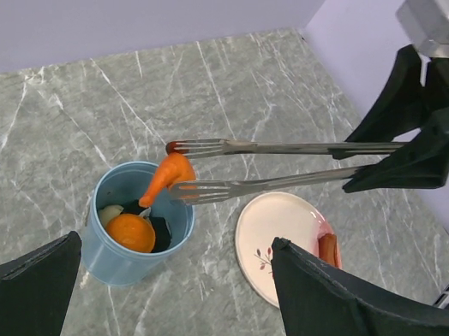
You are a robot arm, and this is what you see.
(1) What distance is the orange round from the camera at (millimeters)? Roughly is fine. Answer in a sentence.
Solution: Looking through the camera, the orange round is about 376 mm away.
(2) Could you tell me how far to the left or right the orange round is from the fingers (millimeters)? Roughly is fine. Answer in a sentence.
Solution: The sideways correction needed to align the end effector with the orange round is 61 mm left.
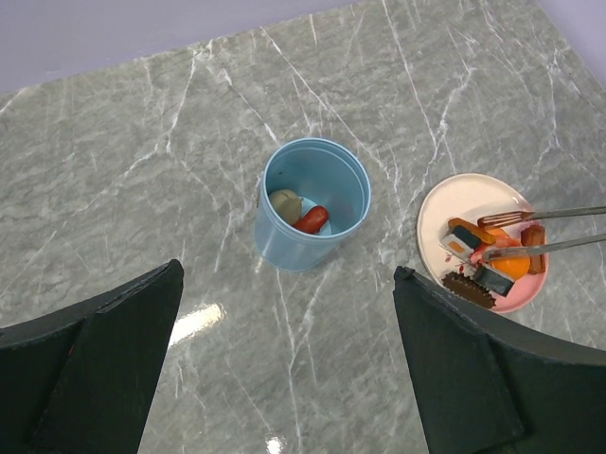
(3) What distance is the food at (x=310, y=224) from the camera at (millimeters)? Roughly is fine. Answer in a sentence.
Solution: Looking through the camera, the food at (x=310, y=224) is about 465 mm away.
(4) Could you tell me how far to the left or right the food at (x=310, y=224) is from the fingers (millimeters)? Roughly is fine. Answer in a sentence.
Solution: The sideways correction needed to align the end effector with the food at (x=310, y=224) is 13 mm right.
